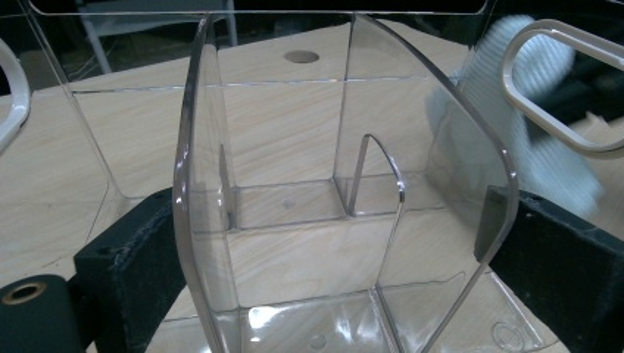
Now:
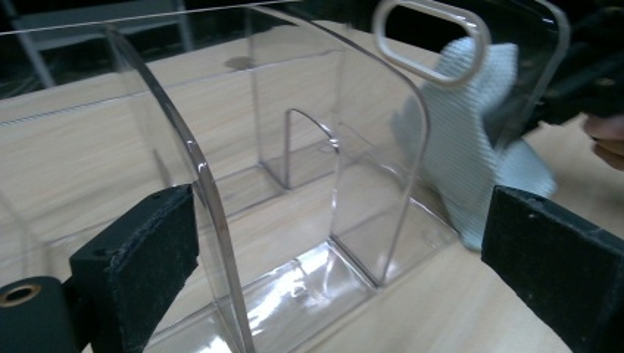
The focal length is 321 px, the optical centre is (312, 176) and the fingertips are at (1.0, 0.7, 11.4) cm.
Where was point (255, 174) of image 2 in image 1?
[324, 188]
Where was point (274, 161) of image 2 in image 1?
[345, 180]
